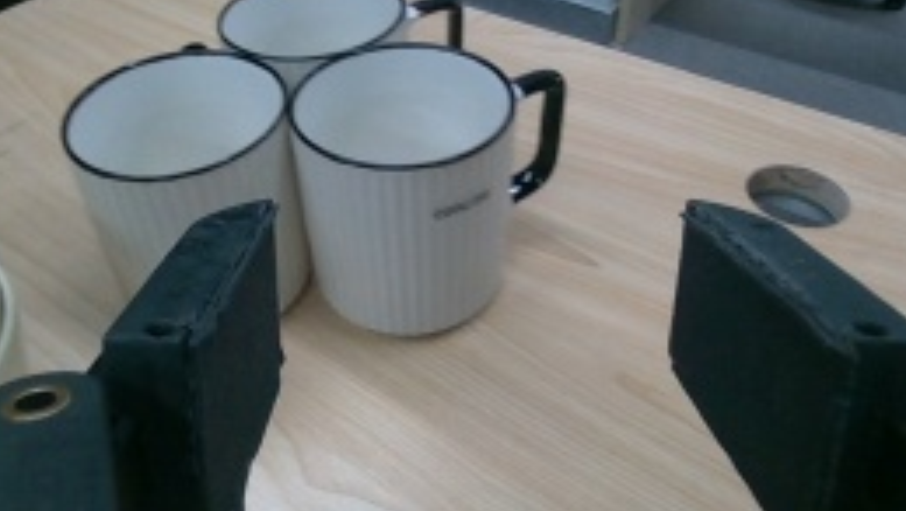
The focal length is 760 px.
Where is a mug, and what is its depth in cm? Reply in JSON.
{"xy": [414, 187], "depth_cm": 26.4}
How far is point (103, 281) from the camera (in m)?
0.356
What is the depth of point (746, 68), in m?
1.550
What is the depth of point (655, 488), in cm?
27.0
